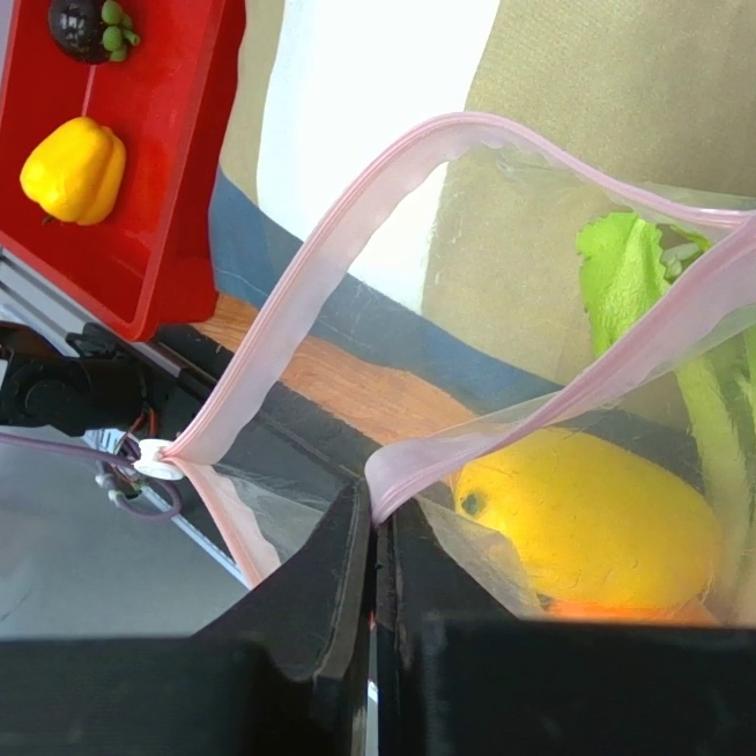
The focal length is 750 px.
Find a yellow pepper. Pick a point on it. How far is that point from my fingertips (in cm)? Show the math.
Where the fingertips would meet: pixel (369, 499), depth ≈ 14.9 cm
Yellow pepper: pixel (75, 163), depth ≈ 64.5 cm
Ahead = object depth - fingertip depth = 64.5 - 14.9 = 49.6 cm
Right of the fingertips ≈ -25.7 cm
Down from the fingertips ≈ -23.5 cm
Straight-line distance = sqrt(ahead^2 + right^2 + down^2) = sqrt(49.6^2 + (-25.7)^2 + (-23.5)^2) = 60.6 cm
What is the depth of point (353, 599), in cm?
9.0
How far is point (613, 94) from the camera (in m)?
0.254
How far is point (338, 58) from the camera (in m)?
0.328
